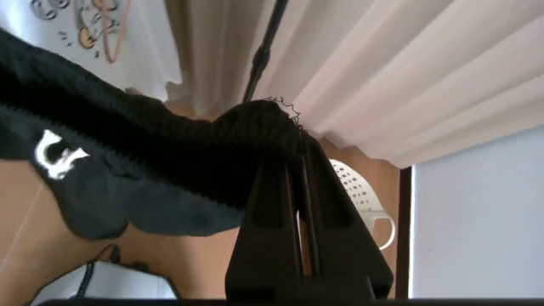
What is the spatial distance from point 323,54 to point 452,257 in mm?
982

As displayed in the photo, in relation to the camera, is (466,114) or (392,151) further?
(392,151)

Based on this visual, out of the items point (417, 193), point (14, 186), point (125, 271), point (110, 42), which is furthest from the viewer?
point (417, 193)

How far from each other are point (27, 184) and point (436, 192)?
1778mm

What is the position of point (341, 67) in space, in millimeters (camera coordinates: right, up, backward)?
(230, 282, -914)

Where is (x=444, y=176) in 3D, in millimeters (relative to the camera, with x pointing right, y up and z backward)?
(799, -105, -1274)

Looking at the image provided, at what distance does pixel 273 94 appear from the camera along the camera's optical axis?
1183mm

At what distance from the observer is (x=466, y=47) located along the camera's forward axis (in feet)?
2.294

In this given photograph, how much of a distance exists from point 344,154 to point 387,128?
1.118 ft

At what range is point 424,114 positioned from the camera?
3.410ft

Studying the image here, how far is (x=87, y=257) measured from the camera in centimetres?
109.5

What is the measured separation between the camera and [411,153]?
1.396 metres

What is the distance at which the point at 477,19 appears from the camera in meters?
0.620

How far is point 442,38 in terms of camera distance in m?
0.685

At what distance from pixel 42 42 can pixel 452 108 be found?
1157mm

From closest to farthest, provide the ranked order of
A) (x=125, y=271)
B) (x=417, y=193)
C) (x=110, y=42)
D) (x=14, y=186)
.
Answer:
(x=110, y=42)
(x=125, y=271)
(x=14, y=186)
(x=417, y=193)

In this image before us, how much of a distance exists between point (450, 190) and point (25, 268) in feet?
5.746

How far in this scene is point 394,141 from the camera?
4.321 feet

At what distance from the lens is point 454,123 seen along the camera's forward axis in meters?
1.058

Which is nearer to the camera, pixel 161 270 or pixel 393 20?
pixel 393 20

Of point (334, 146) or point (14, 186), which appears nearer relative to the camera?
point (14, 186)

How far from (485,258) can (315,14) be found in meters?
1.038

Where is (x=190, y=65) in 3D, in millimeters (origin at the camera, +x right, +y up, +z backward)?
(-284, 311, -986)
